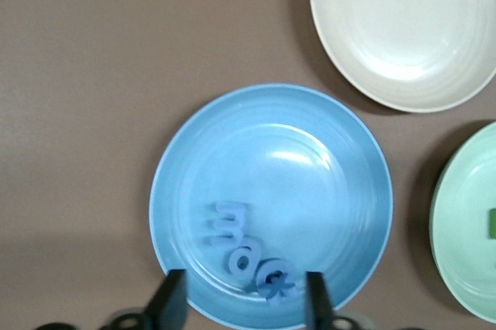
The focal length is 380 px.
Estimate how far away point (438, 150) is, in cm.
36.4
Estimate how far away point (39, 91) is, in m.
0.285
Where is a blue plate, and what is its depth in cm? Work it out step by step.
Location: (271, 184)
Endpoints: (161, 263), (380, 150)
Size in pixels = √((380 - 161)² + (263 - 150)²) = 246 px
Real size ≈ 19.7 cm
Distance from the camera = focal length × real size / size in pixels = 380 × 19.7 / 246 = 30.4 cm
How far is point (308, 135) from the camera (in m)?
0.329
